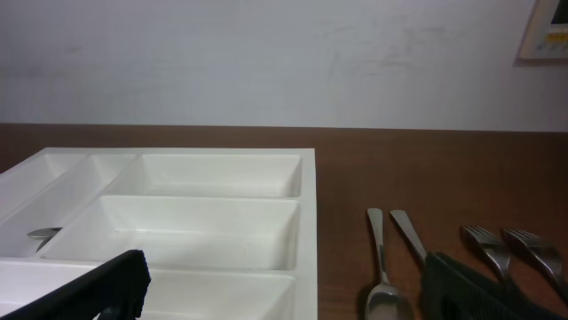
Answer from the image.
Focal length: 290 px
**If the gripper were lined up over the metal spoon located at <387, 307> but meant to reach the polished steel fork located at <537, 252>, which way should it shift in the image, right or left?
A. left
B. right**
B

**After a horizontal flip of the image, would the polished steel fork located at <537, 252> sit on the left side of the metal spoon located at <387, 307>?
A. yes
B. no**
A

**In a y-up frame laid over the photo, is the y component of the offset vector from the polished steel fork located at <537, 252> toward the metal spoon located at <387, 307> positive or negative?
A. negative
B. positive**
A

